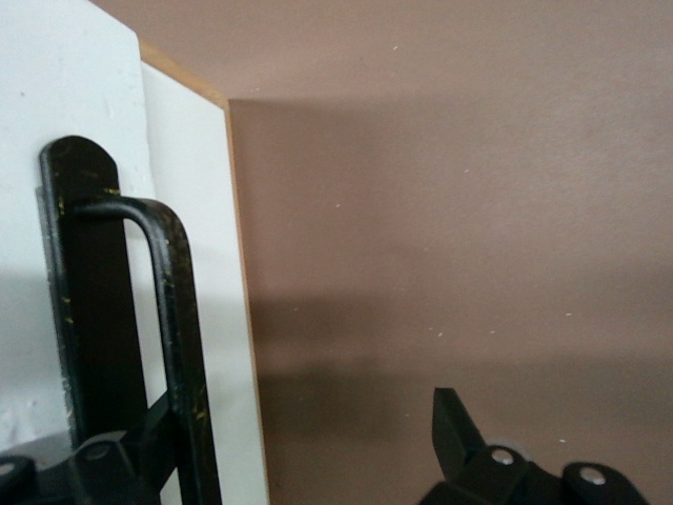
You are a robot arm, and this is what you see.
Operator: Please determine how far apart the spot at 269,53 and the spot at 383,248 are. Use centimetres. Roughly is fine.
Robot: around 15 centimetres
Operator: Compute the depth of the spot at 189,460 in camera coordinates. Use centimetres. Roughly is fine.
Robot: around 13 centimetres
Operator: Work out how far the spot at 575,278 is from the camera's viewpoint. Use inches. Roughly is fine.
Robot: around 10 inches
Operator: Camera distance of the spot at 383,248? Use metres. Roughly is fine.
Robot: around 0.27 metres
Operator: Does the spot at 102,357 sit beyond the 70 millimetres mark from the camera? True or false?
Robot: true
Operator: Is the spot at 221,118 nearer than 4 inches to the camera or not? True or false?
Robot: false
